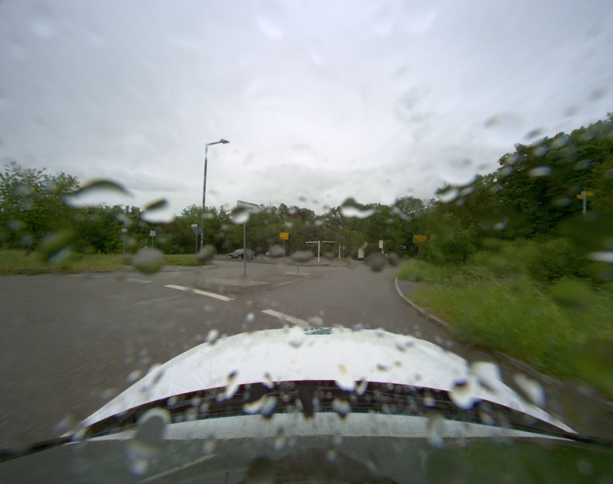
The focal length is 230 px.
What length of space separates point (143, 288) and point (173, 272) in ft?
13.6

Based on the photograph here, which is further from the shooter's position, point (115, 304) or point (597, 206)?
point (597, 206)

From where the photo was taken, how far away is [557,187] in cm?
2456

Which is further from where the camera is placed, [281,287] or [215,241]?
[215,241]

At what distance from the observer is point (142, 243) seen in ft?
128

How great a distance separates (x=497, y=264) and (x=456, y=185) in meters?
6.41

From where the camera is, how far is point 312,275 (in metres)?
11.7

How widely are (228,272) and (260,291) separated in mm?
5566

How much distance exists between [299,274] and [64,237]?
3788 centimetres

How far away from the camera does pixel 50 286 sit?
7056 millimetres

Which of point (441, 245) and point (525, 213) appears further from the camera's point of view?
point (525, 213)

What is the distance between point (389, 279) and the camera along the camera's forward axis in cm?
1147

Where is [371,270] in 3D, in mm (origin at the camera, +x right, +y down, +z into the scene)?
(4599, 2212, 17260)

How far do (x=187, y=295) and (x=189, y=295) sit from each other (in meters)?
0.05

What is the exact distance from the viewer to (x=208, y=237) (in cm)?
4291

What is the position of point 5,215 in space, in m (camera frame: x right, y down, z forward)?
(-22.09, -1.82, 16.57)

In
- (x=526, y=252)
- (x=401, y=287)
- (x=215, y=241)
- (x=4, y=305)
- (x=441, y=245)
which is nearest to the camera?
(x=4, y=305)

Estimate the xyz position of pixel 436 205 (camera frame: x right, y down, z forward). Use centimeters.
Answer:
(971, -269, 1765)

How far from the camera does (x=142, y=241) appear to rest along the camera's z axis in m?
34.9

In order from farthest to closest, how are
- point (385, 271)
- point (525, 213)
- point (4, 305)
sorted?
point (525, 213)
point (385, 271)
point (4, 305)

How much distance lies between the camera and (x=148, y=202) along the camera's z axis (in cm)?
2730

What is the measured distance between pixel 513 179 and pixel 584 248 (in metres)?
29.9

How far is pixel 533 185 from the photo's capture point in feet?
87.2
